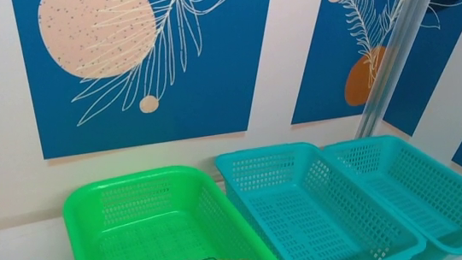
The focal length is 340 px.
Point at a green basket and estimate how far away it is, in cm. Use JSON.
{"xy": [143, 228], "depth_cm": 64.1}
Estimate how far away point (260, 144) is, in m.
0.812
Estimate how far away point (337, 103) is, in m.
0.861
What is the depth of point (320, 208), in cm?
75.5
